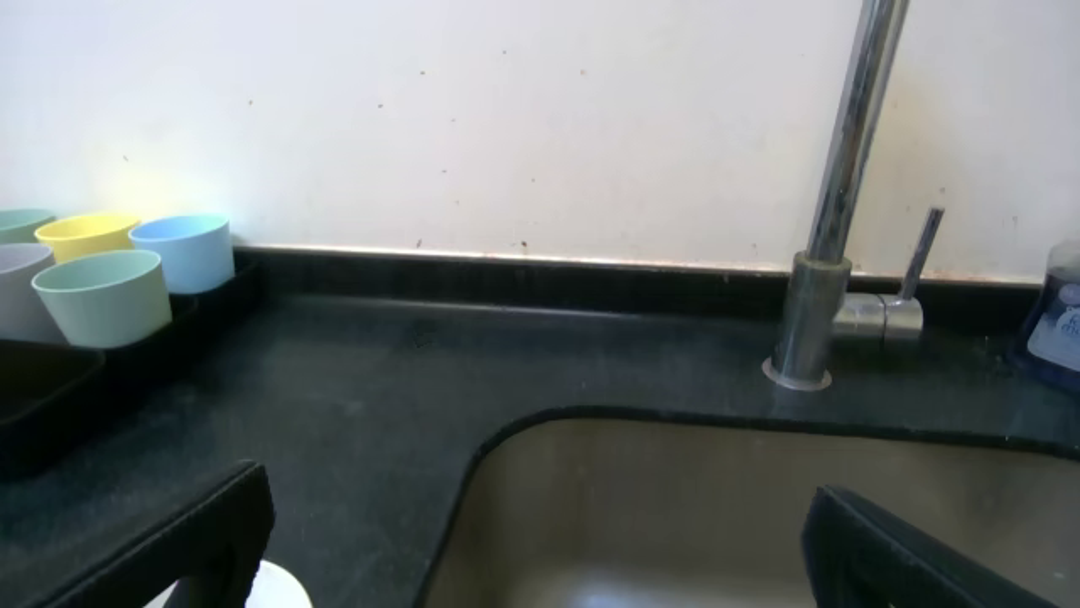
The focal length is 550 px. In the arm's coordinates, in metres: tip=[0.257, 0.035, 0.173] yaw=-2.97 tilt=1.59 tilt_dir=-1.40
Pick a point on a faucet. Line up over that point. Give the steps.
Faucet: pixel (836, 203)
Where the gripper would land: below the image
Gap right in the image ≈ 0.189 m
Gap up in the image ≈ 0.287 m
Image right, in the arm's axes = (cos(yaw), sin(yaw)) = (cos(-2.97), sin(-2.97)) = (-0.985, -0.171)
Image up, in the arm's axes = (-sin(yaw), cos(yaw)) = (0.171, -0.985)
Move = gap right · image right + gap up · image up = 0.189 · (-0.985, -0.171) + 0.287 · (0.171, -0.985) = (-0.137, -0.315) m
New position = tip + move = (0.257, 0.035) + (-0.137, -0.315) = (0.120, -0.280) m
Distance to move = √((-0.137)² + (-0.315)²) = 0.344 m
Lined up before the move (within 0.02 m)? 0.344 ≥ 0.02, so no
